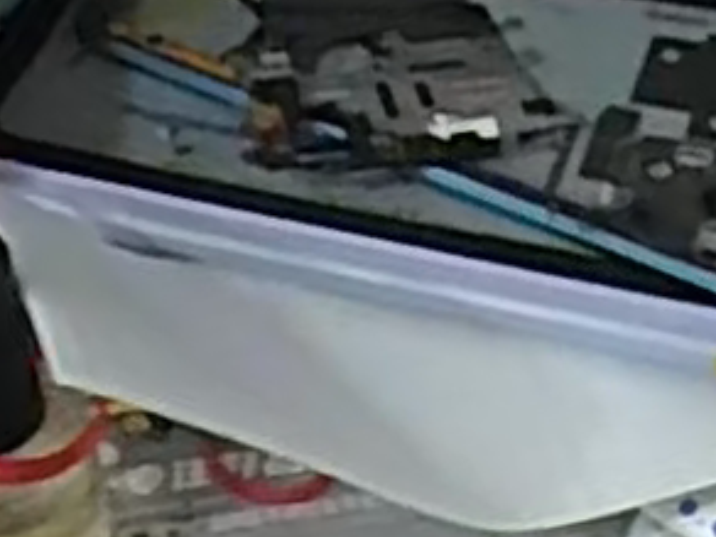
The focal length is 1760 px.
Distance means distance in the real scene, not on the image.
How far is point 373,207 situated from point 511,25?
5.7cm

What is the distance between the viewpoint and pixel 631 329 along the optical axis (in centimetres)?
31.6

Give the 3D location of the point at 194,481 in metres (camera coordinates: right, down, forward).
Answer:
(-0.031, 0.040, 0.337)

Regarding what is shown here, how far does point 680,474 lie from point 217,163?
0.368ft

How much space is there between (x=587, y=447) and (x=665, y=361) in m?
0.022

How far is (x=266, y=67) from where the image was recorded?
0.358 meters

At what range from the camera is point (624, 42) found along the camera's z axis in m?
0.363

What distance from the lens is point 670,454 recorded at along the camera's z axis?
0.306 m

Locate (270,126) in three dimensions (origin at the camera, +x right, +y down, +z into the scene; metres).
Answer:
(-0.017, -0.028, 0.344)

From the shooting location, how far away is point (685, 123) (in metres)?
0.346

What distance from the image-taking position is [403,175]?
34.1 centimetres

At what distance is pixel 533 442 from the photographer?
1.002ft

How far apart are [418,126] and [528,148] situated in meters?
0.022

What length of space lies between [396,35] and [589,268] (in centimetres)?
7.5

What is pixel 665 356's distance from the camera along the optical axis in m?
0.312

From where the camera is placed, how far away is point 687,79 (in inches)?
13.94

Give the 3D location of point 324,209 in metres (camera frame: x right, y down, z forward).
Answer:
(-0.006, -0.011, 0.344)

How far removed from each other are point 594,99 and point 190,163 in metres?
0.082
